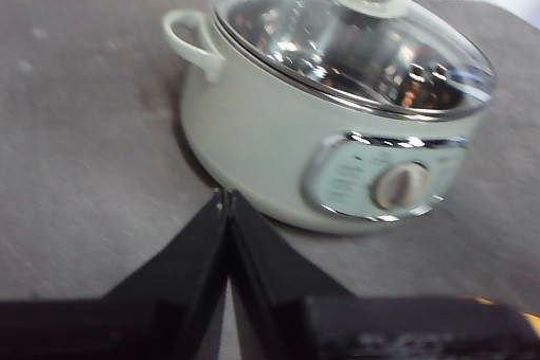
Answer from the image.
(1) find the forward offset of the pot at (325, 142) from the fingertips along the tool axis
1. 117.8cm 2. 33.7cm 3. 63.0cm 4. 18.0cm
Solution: 4.
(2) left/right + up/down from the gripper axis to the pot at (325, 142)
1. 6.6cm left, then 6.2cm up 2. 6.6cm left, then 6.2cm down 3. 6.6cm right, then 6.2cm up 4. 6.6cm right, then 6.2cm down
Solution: 4.
